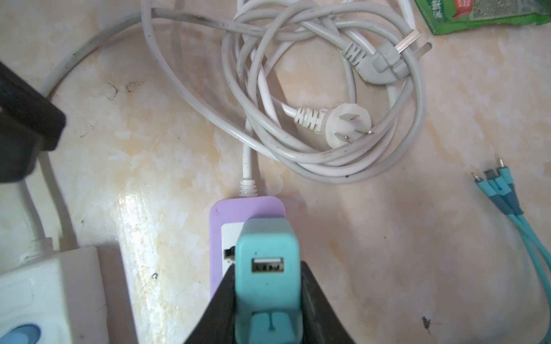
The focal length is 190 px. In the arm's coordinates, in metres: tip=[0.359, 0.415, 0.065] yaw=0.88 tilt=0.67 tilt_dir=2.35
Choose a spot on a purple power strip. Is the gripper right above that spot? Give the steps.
Purple power strip: pixel (247, 208)
Spot straight below the gripper: (265, 273)
Offset right in the image: about -0.009 m
Offset up in the image: about 0.029 m
Image right, in the arm's axes = (cos(yaw), sin(yaw)) = (cos(0.88), sin(0.88)) = (0.637, 0.771)
Image up, in the arm's axes = (-sin(yaw), cos(yaw)) = (-0.771, 0.637)
Move = offset right * image right + offset up * image up = -0.009 * (0.637, 0.771) + 0.029 * (-0.771, 0.637) = (-0.028, 0.012) m
Goal = tip + move = (0.359, 0.415) + (-0.028, 0.012) = (0.331, 0.427) m
Length of the move = sqrt((-0.028)^2 + 0.012^2) = 0.030 m
Lined up (within 0.02 m)? 0.030 >= 0.02, so no
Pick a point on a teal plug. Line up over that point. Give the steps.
Teal plug: pixel (267, 247)
Spot straight below the gripper: (265, 273)
Offset right in the image: about -0.001 m
Offset up in the image: about 0.016 m
Image right, in the arm's axes = (cos(yaw), sin(yaw)) = (cos(0.88), sin(0.88)) = (0.637, 0.771)
Image up, in the arm's axes = (-sin(yaw), cos(yaw)) = (-0.771, 0.637)
Move = offset right * image right + offset up * image up = -0.001 * (0.637, 0.771) + 0.016 * (-0.771, 0.637) = (-0.013, 0.009) m
Goal = tip + move = (0.359, 0.415) + (-0.013, 0.009) = (0.346, 0.424) m
Length of the move = sqrt((-0.013)^2 + 0.009^2) = 0.016 m
Lined up already (within 0.02 m)? 0.016 < 0.02, so yes
